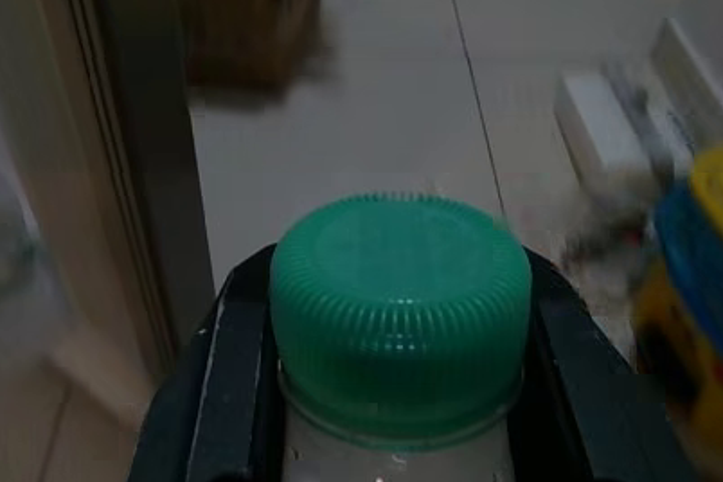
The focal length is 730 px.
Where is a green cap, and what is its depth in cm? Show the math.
Position in the image: (401, 292)
Endpoints: (272, 315), (526, 326)
Apparent span = √((526 − 272)² + (326 − 315)²) = 254 px
True span ≈ 2.5 cm
Depth = focal length × true span / apparent span = 730 × 2.5 / 254 = 7.2 cm
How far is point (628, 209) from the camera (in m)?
1.018
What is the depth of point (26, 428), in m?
0.833
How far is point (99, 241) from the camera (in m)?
0.461
